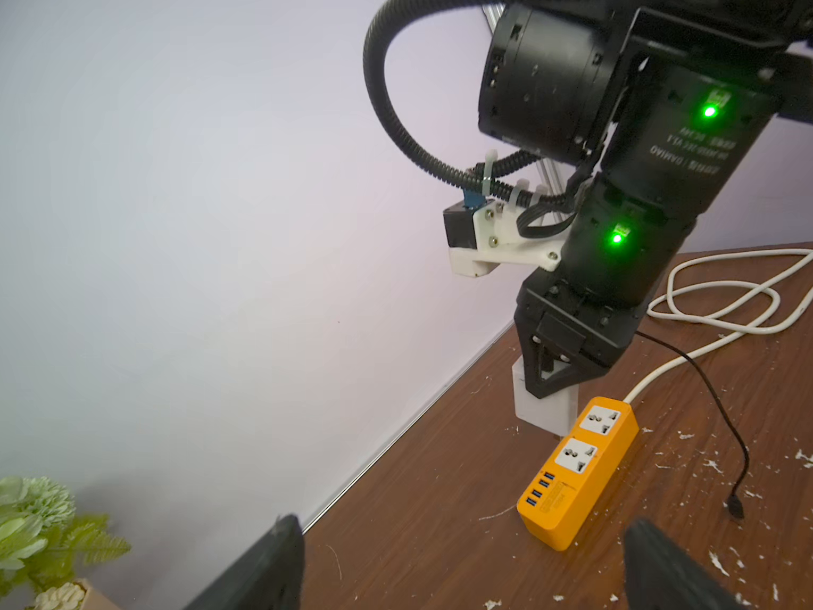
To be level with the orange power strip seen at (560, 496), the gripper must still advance 17 centimeters.
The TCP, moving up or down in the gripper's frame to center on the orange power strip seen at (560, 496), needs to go 20 centimeters down.
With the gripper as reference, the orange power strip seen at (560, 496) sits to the right.
